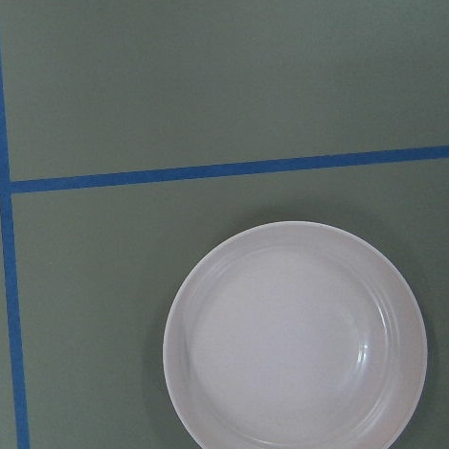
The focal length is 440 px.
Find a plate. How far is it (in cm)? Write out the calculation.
Location: (296, 341)
Endpoints: (165, 335), (425, 335)
Size in pixels = 425 - 165 = 260 px
Physical size ≈ 19.8 cm
Distance = focal length * physical size / size in pixels = 440 * 19.8 / 260 = 33.5 cm
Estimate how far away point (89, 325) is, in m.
0.37
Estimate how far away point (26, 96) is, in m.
0.37
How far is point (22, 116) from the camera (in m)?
0.37
